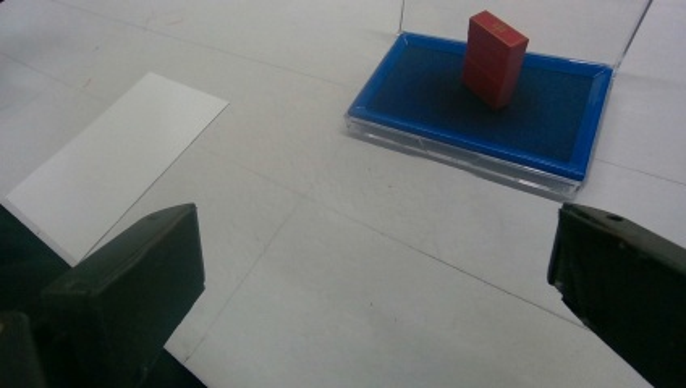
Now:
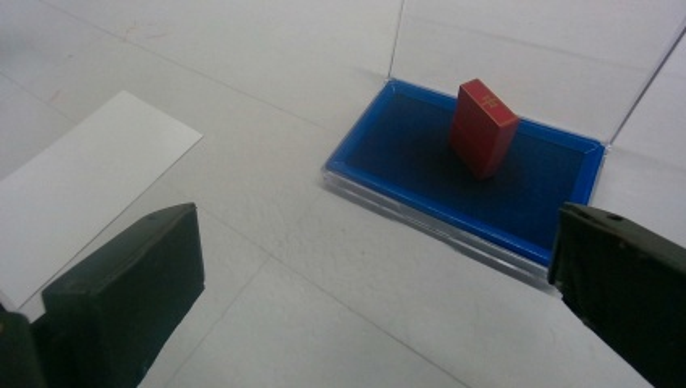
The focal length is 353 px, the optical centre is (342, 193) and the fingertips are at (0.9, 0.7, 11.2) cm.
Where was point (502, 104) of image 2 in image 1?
[511, 28]
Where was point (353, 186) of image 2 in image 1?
[375, 129]
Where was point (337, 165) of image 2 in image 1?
[358, 110]
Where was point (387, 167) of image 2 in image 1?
[406, 107]
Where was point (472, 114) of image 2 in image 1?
[483, 44]
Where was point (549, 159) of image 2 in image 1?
[559, 85]
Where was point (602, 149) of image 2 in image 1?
[610, 72]
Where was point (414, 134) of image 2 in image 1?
[429, 78]
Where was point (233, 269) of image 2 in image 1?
[270, 211]
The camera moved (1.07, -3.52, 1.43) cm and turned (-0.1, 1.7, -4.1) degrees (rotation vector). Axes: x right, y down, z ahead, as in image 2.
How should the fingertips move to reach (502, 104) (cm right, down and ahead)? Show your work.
Match in image 1: (511, 28)
Lens distortion: small
Without the rotation = (511, 28) rotated by (0.1, -1.7, 4.1) degrees = (510, 42)
Shift in y = 42 - 104 = -62 px
Pixels from centre = 42 - 193 = -151 px
Depth = (focal length * move down - pixels from centre * move ahead) / shift = (353 * (-3.52) - (-151) * 1.43) / (-62) = (-1242.56 - (-215.93)) / (-62) = -1026.63 / (-62) = 16.6 cm
Right of the camera = (x - centre x) * depth / focal length = (502 - 342) * 16.6 / 353 = 7.5 cm
Down from the camera = (y - centre y) * depth / focal length = (104 - 193) * 16.6 / 353 = -4.2 cm
From the fingertips = (right, down, depth) - fingertips = (7.5, -4.2, 16.6) - (0.9, 0.7, 11.2) = (6.6, -4.9, 5.4) cm
Between the fingers? no
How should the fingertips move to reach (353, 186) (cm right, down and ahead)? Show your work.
Match in image 1: (375, 129)
Lens distortion: small
Without the rotation = (375, 129) rotated by (0.1, -1.7, 4.1) degrees = (369, 131)
Shift in y = 131 - 186 = -55 px
Pixels from centre = 131 - 193 = -62 px
Depth = (focal length * move down - pixels from centre * move ahead) / shift = (353 * (-3.52) - (-62) * 1.43) / (-55) = (-1242.56 - (-88.66)) / (-55) = -1153.9 / (-55) = 21.0 cm
Right of the camera = (x - centre x) * depth / focal length = (353 - 342) * 21.0 / 353 = 0.7 cm
Down from the camera = (y - centre y) * depth / focal length = (186 - 193) * 21.0 / 353 = -0.4 cm
From the fingertips = (right, down, depth) - fingertips = (0.7, -0.4, 21.0) - (0.9, 0.7, 11.2) = (-0.2, -1.1, 9.8) cm
Between the fingers? no
